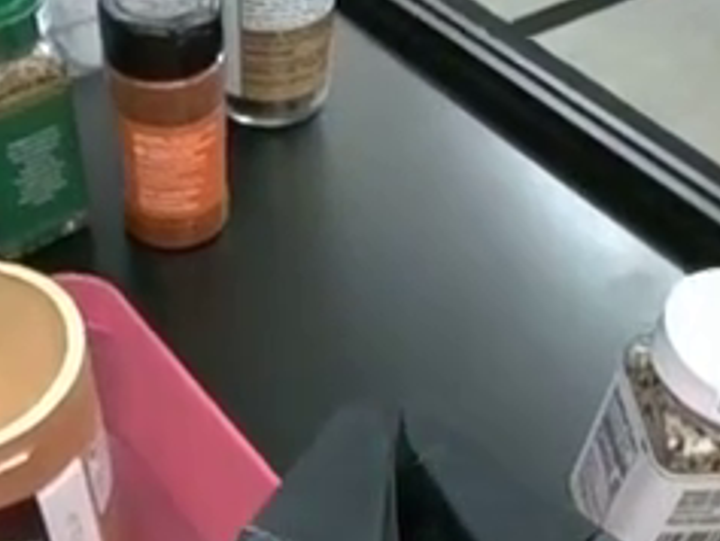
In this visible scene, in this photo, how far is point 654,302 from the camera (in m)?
0.413

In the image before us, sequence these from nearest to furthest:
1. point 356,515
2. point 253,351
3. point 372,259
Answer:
point 356,515
point 253,351
point 372,259

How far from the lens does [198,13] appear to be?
1.136ft

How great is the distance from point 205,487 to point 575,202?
0.237 metres

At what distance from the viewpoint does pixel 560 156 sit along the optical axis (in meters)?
0.474

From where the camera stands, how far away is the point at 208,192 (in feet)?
1.301

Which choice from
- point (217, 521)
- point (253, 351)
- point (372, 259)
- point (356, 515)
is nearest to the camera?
point (356, 515)

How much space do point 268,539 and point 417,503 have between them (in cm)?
2.1

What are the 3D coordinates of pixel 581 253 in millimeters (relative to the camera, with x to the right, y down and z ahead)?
(95, -7, 430)

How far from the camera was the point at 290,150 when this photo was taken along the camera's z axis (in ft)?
1.523

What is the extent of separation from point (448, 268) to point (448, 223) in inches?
1.12

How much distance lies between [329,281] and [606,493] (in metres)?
0.152

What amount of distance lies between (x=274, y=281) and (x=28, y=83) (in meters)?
0.123

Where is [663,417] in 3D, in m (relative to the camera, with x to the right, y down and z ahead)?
(0.080, 0.039, 0.263)

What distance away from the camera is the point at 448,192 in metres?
0.451

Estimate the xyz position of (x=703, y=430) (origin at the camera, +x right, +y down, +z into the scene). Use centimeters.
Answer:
(8.7, 4.1, 25.5)

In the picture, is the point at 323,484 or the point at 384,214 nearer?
the point at 323,484

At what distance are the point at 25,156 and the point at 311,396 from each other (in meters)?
0.139

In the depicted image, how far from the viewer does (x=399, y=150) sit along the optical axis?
470mm

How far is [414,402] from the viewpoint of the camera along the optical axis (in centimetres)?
36.7

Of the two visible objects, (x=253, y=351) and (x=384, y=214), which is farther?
(x=384, y=214)

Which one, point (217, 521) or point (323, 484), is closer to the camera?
point (323, 484)

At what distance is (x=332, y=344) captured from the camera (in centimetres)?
38.3
